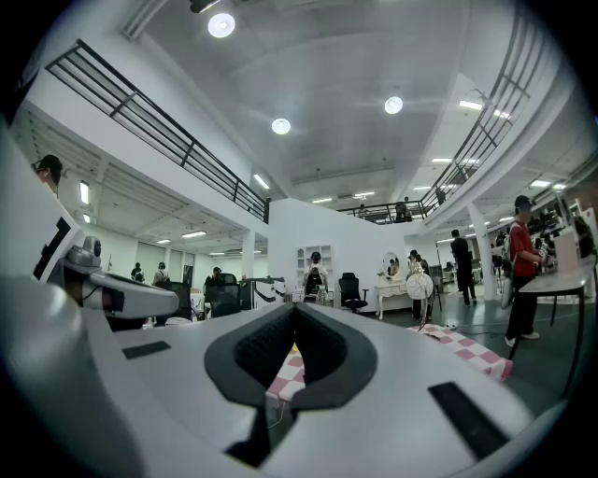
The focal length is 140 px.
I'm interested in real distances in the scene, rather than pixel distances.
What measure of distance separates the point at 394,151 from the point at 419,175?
1987mm

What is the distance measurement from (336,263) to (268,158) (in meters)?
4.556

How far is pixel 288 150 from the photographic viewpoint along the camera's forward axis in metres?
5.009

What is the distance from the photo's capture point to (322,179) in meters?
6.817

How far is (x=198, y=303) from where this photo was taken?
2166mm

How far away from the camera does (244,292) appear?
9.073 feet

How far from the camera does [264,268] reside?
6.456m

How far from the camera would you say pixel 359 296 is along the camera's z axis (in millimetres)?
3126

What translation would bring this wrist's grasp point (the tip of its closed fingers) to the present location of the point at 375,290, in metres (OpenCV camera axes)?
(1.957, 1.322, 2.977)

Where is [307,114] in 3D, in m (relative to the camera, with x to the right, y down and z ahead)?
(0.372, -3.738, 3.584)

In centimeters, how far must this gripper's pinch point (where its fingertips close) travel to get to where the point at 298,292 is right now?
342.3

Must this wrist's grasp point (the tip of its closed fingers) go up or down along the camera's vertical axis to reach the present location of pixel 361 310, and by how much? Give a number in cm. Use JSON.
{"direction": "down", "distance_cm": 182.0}

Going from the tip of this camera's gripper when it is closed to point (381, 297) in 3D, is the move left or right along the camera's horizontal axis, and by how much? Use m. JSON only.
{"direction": "right", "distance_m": 1.938}

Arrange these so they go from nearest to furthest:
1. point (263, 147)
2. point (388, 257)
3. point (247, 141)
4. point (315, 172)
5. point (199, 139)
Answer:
point (199, 139), point (388, 257), point (247, 141), point (263, 147), point (315, 172)

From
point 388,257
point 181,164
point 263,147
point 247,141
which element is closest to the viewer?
point 181,164

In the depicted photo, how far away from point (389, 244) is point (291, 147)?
15.361 ft

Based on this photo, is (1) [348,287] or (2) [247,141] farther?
(2) [247,141]

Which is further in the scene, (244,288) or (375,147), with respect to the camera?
(375,147)

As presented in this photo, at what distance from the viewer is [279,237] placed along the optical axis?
4340 mm

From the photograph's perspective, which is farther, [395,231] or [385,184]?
[385,184]

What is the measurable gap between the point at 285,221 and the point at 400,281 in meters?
3.600

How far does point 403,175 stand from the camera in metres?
5.461

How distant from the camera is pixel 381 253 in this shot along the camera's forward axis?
335.4cm

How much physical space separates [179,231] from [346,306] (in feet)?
18.562

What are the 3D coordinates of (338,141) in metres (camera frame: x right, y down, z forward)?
(1.616, -3.538, 4.650)

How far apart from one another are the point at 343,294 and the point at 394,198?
22.757 feet

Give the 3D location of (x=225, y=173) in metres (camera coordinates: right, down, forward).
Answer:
(-1.867, -1.649, 3.368)
